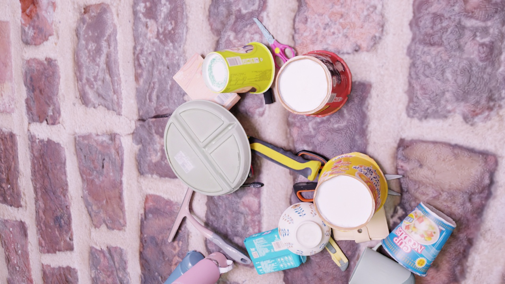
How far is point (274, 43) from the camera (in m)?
0.765
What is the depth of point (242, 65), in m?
0.690
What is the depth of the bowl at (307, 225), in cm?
75.9
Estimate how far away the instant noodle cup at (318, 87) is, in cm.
70.4
